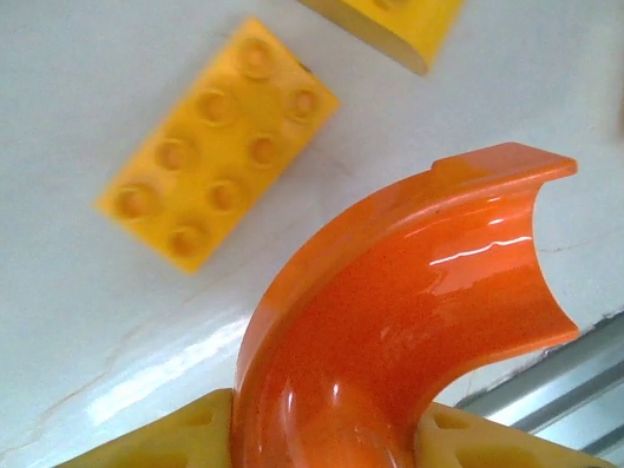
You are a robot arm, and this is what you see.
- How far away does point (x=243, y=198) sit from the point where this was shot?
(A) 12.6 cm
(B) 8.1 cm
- A
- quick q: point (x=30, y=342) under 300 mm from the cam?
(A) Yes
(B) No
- A
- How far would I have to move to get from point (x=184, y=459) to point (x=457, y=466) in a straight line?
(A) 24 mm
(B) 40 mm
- B
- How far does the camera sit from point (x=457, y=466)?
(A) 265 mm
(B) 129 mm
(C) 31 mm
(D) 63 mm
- D
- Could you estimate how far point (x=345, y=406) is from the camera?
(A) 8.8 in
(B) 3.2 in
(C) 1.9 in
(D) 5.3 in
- B
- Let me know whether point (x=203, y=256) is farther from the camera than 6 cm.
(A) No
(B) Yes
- B
